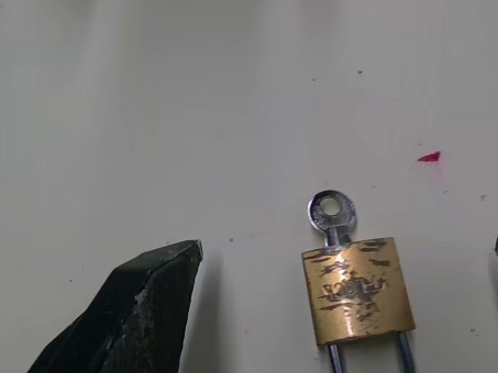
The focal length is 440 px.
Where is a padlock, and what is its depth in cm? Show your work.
Pixel: (357, 293)
Opposite edges: (312, 315), (406, 292)
Size in the image = sqrt((406 - 312)**2 + (315 - 292)**2) = 97 px
Physical size ~ 2.3 cm
Distance from the camera = focal length * physical size / size in the image = 440 * 2.3 / 97 = 10.4 cm
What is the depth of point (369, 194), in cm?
12.1
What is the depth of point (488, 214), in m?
0.12
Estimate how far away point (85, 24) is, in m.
0.15
